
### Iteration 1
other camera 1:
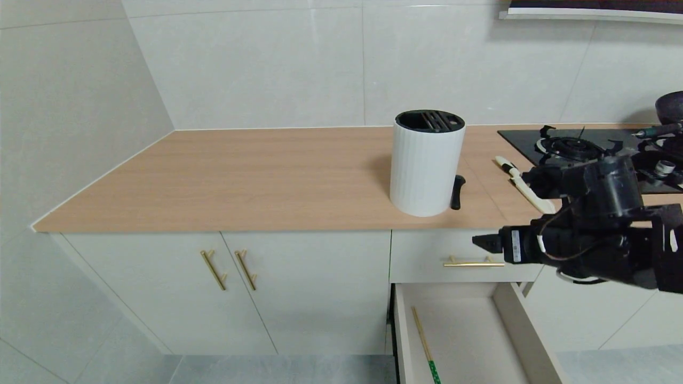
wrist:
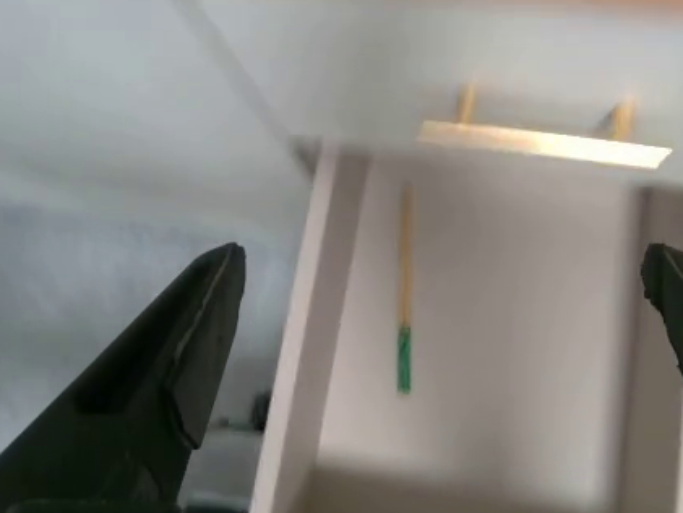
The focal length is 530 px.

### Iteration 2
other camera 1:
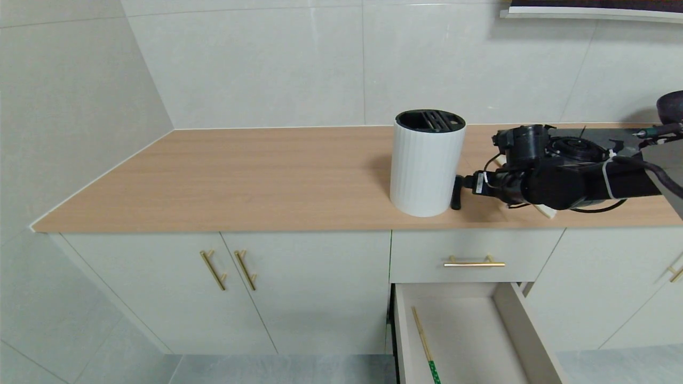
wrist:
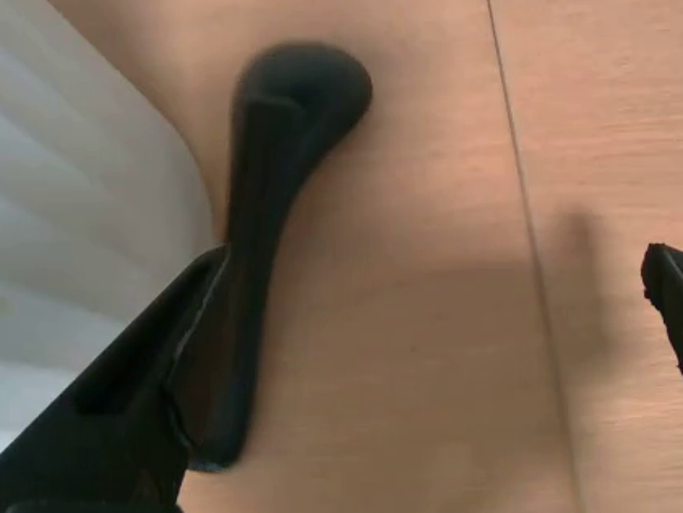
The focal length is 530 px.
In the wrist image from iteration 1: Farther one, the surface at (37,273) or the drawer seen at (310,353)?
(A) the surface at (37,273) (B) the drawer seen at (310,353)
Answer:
A
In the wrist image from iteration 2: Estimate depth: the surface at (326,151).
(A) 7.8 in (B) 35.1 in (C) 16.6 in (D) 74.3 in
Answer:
A
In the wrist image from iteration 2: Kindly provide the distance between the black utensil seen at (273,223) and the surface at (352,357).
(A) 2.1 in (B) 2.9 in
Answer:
A
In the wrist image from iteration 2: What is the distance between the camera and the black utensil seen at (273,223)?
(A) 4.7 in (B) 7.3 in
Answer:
B
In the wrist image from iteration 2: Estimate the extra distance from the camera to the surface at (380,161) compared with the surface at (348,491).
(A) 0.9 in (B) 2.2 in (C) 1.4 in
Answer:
C
